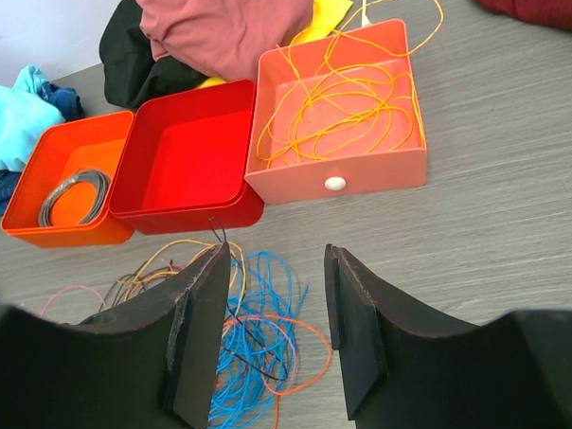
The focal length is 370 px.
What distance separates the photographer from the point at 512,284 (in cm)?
32.4

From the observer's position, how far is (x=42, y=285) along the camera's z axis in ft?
1.67

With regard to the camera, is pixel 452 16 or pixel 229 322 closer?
pixel 229 322

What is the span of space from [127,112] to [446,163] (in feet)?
1.40

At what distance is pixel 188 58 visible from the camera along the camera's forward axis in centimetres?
50.5

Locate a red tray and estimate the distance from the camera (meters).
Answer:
(184, 152), 0.530 meters

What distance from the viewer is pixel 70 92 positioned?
2.021 feet

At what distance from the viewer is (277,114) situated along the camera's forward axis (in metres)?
0.50

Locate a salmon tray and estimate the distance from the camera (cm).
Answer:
(378, 171), 37.3 cm

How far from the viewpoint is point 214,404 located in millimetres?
344

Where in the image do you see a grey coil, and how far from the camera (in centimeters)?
(73,193), 56.9 centimeters

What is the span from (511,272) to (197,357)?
322 millimetres

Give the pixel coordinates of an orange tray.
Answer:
(37, 235)

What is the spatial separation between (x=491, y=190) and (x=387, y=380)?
0.35 m

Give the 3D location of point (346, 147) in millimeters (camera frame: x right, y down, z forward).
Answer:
(72, -81, 445)

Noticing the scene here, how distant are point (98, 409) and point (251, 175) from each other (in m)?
0.34

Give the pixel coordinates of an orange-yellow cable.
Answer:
(340, 110)

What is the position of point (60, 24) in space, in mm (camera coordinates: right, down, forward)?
(-405, -341, 655)

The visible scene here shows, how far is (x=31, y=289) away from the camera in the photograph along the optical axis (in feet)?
1.68

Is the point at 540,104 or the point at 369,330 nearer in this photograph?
the point at 369,330

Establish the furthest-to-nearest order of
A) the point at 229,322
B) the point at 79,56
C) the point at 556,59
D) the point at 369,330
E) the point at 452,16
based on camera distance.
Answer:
the point at 79,56, the point at 452,16, the point at 556,59, the point at 229,322, the point at 369,330

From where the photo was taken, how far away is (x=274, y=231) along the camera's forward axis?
427 millimetres
